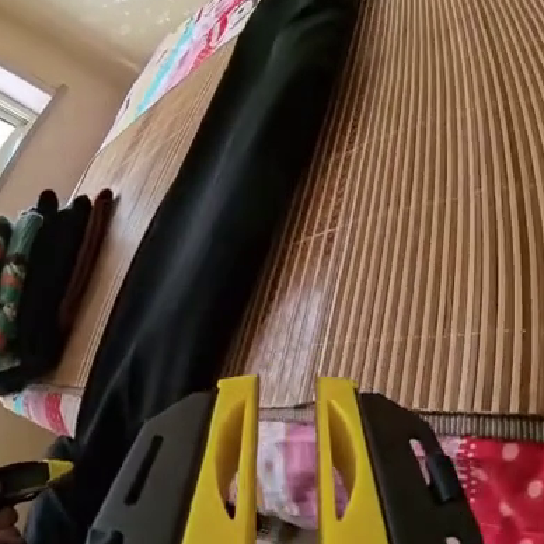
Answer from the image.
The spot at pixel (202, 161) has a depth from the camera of 53.5cm.
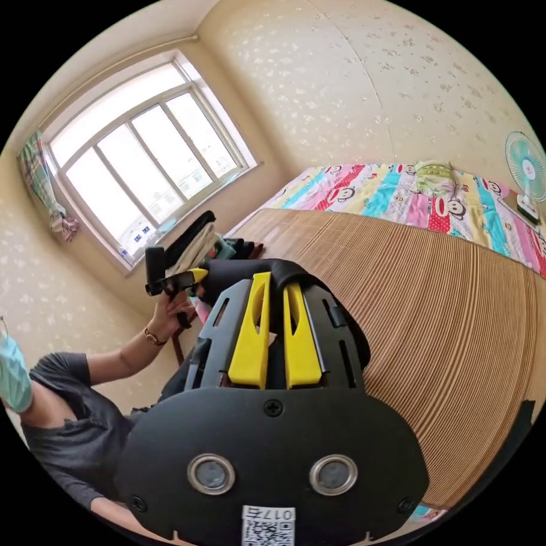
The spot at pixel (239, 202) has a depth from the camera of 188.9cm.
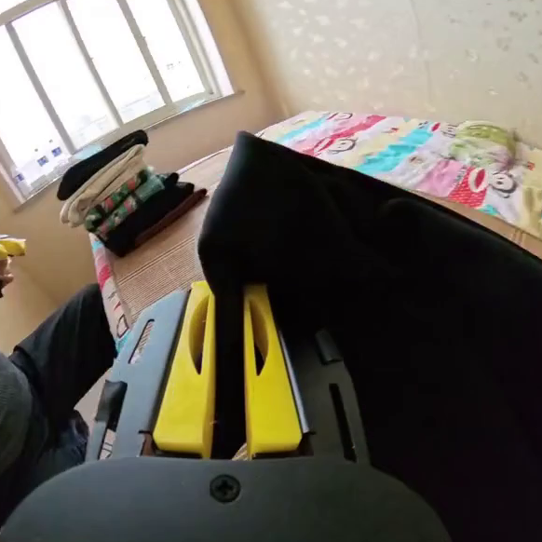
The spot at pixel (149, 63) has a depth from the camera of 161.6cm.
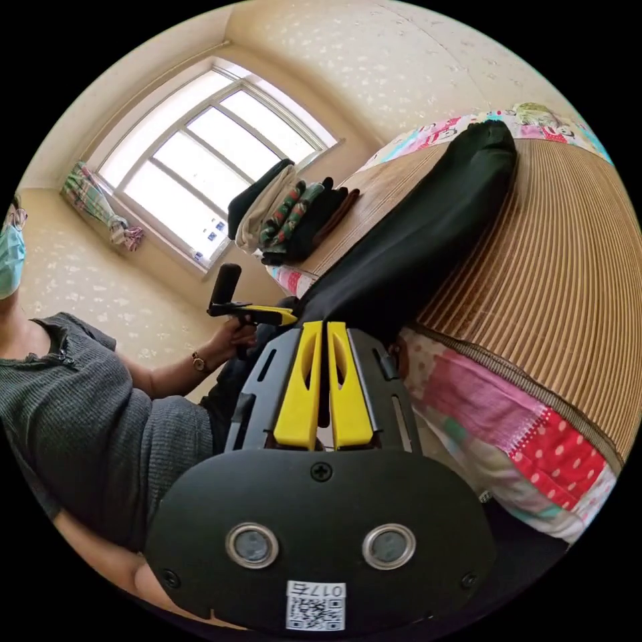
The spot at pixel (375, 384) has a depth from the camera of 7.8cm.
